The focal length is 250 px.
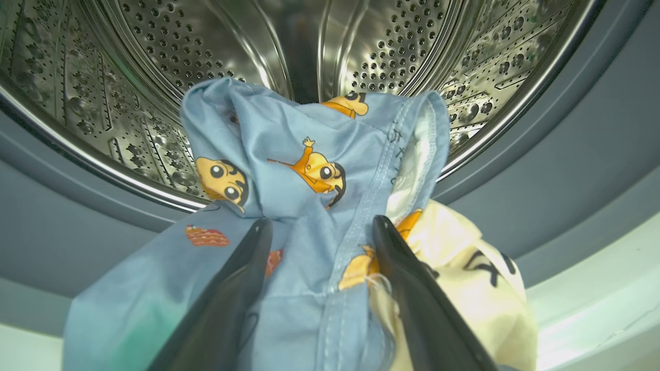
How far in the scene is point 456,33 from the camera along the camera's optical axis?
33.7 cm

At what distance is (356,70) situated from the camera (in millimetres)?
369

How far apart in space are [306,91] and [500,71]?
251mm

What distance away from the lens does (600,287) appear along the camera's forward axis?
0.114 metres

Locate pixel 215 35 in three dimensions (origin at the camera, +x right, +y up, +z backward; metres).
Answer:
(-0.150, 0.191, -0.331)

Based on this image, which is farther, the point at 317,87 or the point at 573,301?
the point at 317,87

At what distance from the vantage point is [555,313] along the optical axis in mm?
124

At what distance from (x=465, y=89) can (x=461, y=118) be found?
0.046 meters

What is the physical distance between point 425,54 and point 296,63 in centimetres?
18.7

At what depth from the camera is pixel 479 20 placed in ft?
1.004

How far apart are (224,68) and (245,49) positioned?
40 mm

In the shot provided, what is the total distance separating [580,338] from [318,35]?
1.263ft

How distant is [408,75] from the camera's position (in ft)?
1.234

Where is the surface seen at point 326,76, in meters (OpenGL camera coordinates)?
(-0.004, 0.152, -0.372)

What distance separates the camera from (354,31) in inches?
13.48

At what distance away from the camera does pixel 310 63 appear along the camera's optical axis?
14.23 inches

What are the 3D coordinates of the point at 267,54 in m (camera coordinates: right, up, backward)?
(-0.086, 0.176, -0.354)

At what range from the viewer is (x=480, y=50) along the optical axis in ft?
1.006

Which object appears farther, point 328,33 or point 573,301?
point 328,33

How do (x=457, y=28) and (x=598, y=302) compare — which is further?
(x=457, y=28)

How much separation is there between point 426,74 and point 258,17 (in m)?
0.248
